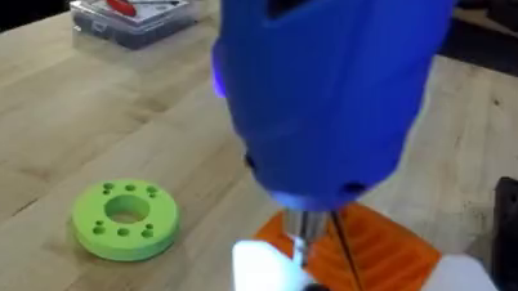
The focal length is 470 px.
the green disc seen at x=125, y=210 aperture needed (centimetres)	9
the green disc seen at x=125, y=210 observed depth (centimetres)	42
